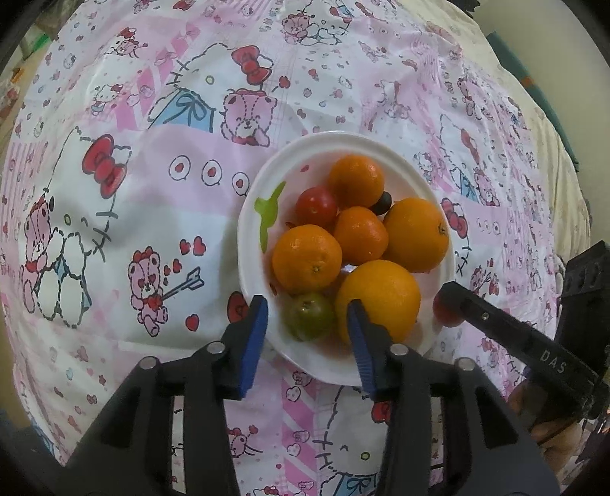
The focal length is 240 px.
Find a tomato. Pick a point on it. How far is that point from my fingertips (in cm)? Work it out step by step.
Where the fingertips would meet: at (306, 306), depth ≈ 13.1 cm
Tomato: at (316, 205), depth ≈ 15.4 cm
Ahead = object depth − fingertip depth = 15.4 − 13.1 = 2.3 cm
Right of the fingertips ≈ 0.7 cm
Down from the fingertips ≈ -6.1 cm
Straight-line distance = √(ahead² + right² + down²) = √(2.3² + 0.7² + (-6.1)²) = 6.6 cm
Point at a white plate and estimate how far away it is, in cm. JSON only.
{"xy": [301, 164], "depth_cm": 16.7}
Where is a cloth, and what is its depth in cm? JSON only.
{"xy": [121, 200], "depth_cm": 11.0}
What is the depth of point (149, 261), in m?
0.117
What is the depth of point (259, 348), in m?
0.093
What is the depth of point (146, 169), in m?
0.119
